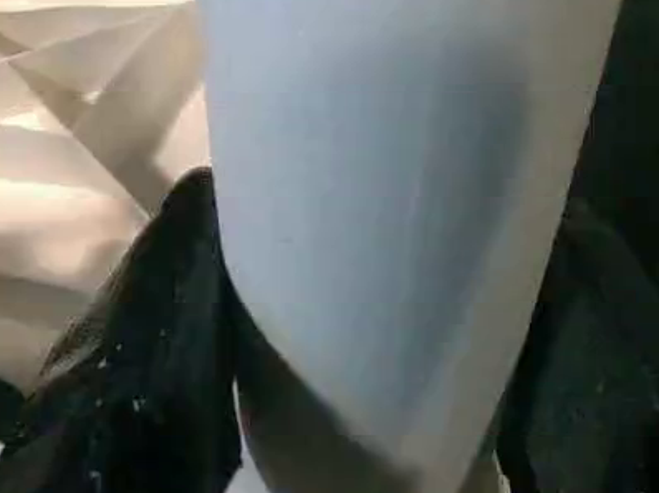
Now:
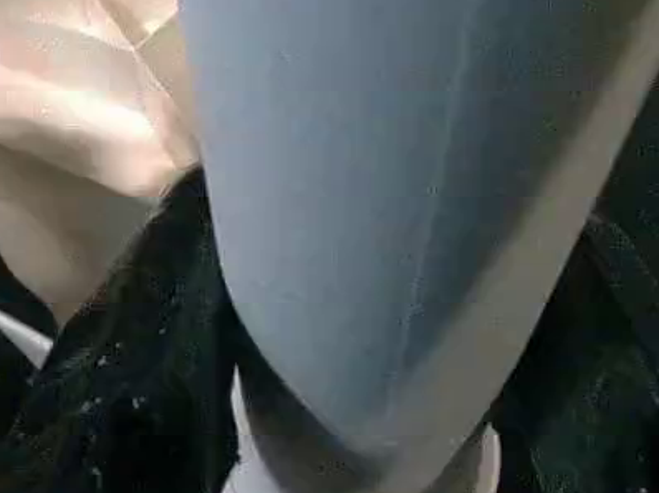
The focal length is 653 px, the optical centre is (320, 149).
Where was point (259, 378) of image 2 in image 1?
on the gripper
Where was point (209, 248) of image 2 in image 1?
on the gripper
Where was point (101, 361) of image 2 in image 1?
on the gripper
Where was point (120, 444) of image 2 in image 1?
on the gripper
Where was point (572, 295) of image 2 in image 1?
on the gripper
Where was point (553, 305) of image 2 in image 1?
on the gripper
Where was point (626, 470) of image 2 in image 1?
on the gripper
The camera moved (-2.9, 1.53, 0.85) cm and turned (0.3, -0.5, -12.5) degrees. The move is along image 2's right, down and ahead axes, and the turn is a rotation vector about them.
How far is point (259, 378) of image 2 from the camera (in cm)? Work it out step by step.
Same point in image 1: it moves with the camera, so can't triangulate
Estimated depth ≈ 7.9 cm
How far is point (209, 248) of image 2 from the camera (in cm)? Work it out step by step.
Same point in image 1: it moves with the camera, so can't triangulate
Estimated depth ≈ 7.5 cm
